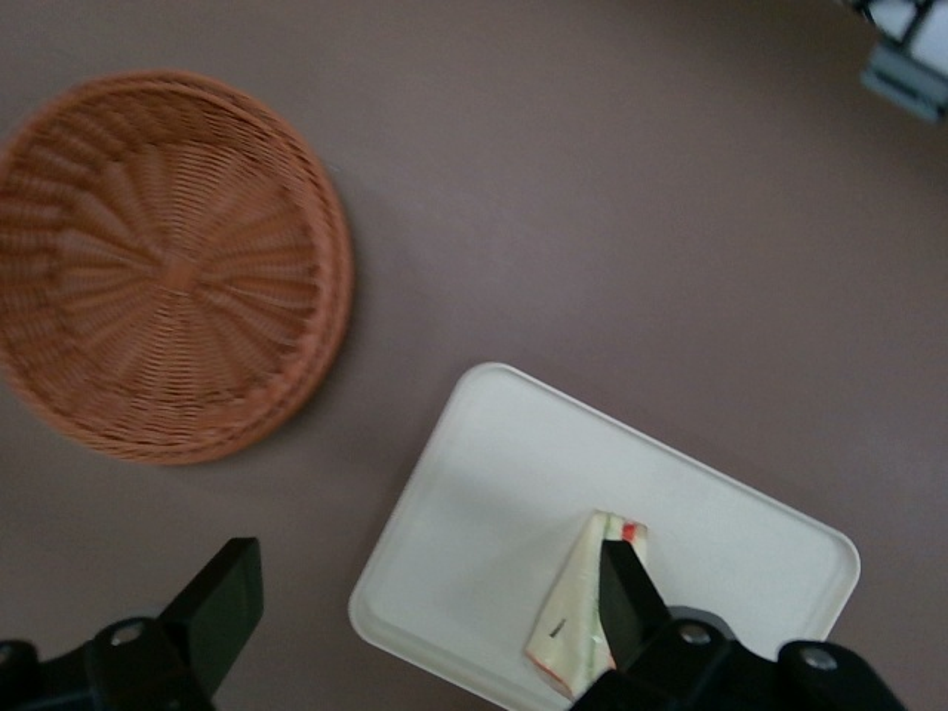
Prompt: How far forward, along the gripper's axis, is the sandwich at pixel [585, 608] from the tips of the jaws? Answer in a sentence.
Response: The forward distance from the fingertips along the approach axis to the sandwich at pixel [585, 608] is 27.3 centimetres.

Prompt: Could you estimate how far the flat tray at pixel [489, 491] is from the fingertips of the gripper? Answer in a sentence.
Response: Distance from the claw tips to the flat tray at pixel [489, 491] is estimated at 32.9 centimetres.

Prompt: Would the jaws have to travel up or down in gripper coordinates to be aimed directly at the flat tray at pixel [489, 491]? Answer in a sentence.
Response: For pointing at the flat tray at pixel [489, 491], the required vertical shift in the gripper frame is down.

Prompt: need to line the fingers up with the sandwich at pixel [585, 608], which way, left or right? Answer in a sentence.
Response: From the hand's current position, the sandwich at pixel [585, 608] is to the right.

